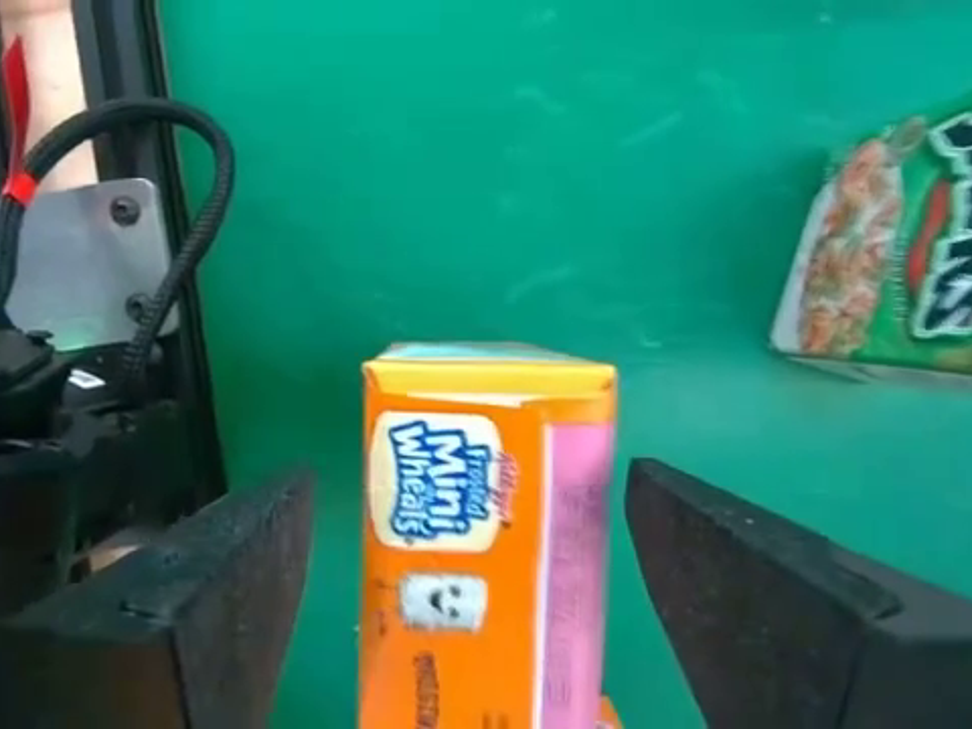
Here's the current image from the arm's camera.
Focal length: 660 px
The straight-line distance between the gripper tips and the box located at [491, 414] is 1.8 centimetres.
